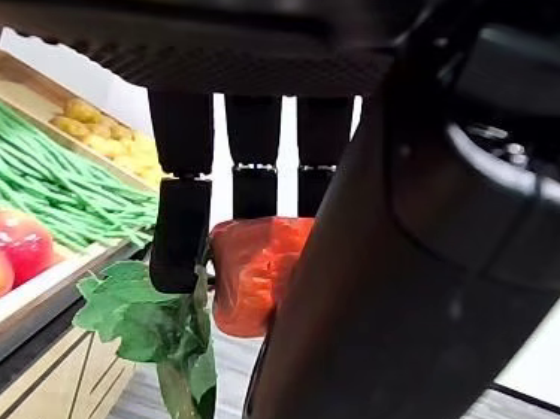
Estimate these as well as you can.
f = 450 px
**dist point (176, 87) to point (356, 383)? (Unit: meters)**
approx. 0.065 meters

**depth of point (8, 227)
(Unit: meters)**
approx. 0.405 meters

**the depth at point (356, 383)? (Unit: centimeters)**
approx. 7.2 centimeters

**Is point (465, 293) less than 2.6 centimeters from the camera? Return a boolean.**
false

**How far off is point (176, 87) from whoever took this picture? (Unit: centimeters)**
approx. 9.2 centimeters

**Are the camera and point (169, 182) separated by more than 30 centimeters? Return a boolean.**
false

